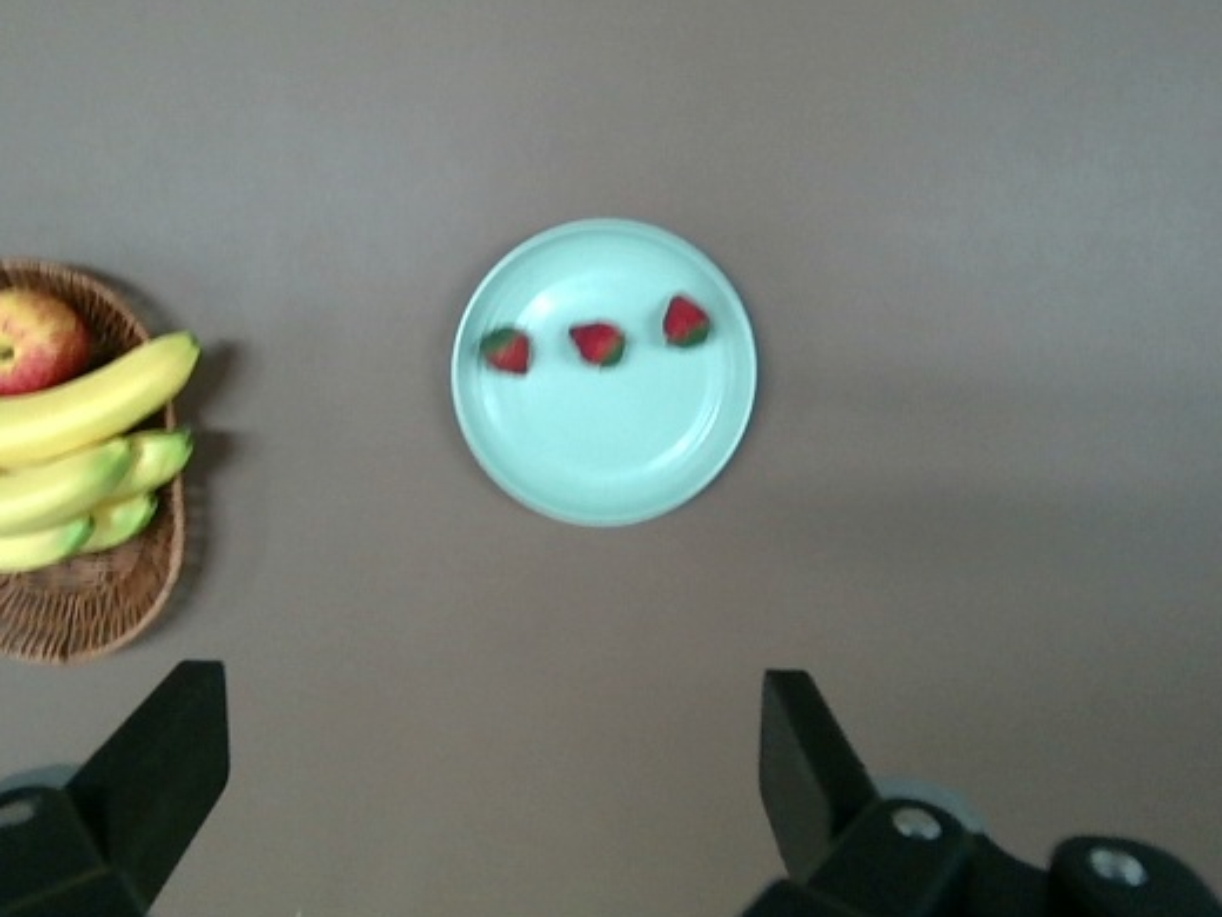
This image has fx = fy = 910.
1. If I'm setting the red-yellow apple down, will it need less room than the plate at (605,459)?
Yes.
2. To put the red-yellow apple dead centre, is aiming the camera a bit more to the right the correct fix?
No.
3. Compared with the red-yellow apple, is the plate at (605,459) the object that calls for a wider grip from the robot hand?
Yes.
